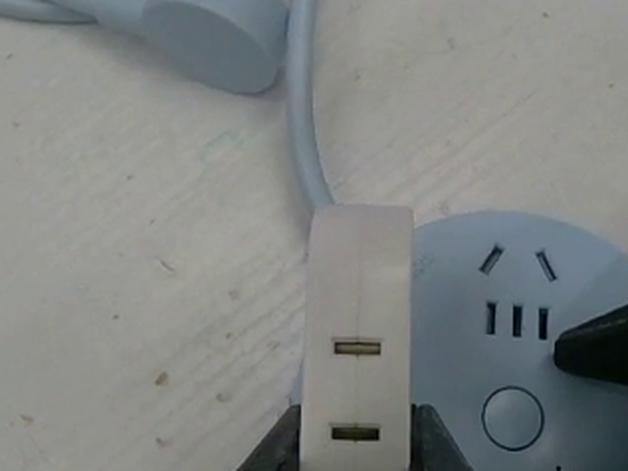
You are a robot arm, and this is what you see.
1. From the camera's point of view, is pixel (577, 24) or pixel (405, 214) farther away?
Probably pixel (577, 24).
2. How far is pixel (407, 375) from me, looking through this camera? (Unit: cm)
11.2 centimetres from the camera.
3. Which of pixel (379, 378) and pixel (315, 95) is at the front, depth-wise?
That would be pixel (379, 378).
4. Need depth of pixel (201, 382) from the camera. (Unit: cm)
Somewhere near 19.7 centimetres.
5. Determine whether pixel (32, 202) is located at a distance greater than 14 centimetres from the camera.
yep
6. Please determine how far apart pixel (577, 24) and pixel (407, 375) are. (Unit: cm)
The distance is about 16.3 centimetres.
